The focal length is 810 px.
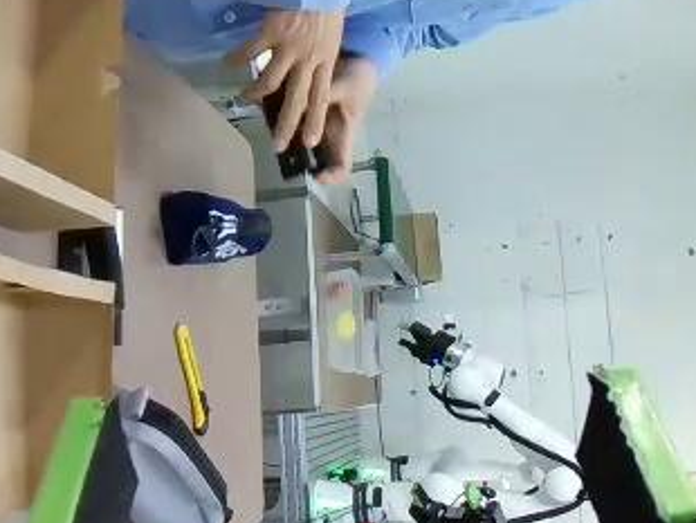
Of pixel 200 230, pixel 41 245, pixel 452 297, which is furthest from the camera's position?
pixel 452 297

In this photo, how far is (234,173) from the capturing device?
1190 millimetres

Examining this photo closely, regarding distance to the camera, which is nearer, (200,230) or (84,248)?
(84,248)

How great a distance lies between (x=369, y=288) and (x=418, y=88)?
4.985ft

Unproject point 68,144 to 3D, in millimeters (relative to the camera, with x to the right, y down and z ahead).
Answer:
(-227, -93, 629)

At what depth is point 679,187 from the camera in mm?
3518

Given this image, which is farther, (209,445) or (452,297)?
(452,297)

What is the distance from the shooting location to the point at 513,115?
3.705 m

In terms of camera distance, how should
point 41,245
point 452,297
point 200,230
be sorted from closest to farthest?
1. point 41,245
2. point 200,230
3. point 452,297

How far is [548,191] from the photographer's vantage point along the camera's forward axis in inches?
141.72

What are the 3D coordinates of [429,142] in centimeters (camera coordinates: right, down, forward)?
(38.3, -54.8, 373.7)

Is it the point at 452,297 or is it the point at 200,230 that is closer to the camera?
the point at 200,230

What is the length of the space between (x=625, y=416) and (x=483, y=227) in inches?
138.99

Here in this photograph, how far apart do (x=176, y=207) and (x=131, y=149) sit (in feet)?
0.345

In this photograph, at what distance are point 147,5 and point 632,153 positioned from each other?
3.155 meters

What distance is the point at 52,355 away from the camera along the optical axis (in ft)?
2.018

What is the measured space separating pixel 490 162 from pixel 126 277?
118.99 inches

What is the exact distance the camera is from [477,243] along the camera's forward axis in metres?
3.598

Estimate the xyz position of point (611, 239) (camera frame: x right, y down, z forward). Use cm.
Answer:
(117.7, -8.8, 350.6)

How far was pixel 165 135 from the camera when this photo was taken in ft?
3.041

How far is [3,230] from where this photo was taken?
0.595 m

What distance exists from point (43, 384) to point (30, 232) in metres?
0.123

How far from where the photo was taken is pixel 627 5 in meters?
3.163
